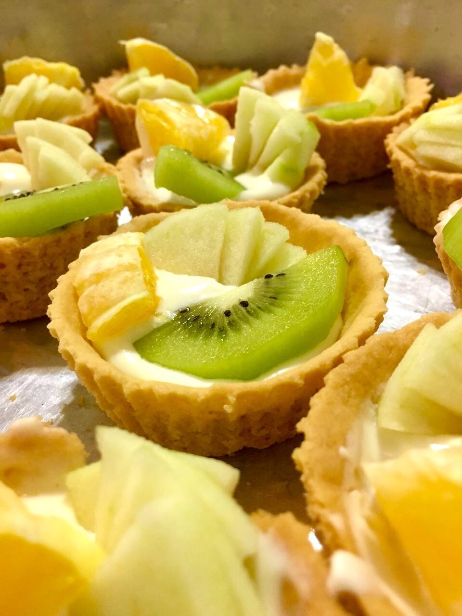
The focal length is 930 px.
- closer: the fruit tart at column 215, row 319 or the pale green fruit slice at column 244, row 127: the fruit tart
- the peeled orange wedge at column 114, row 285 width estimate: 0.02 meters
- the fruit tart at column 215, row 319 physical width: 0.07 meters
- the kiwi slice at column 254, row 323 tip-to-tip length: 0.05 meters
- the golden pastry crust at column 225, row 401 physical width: 0.07 meters
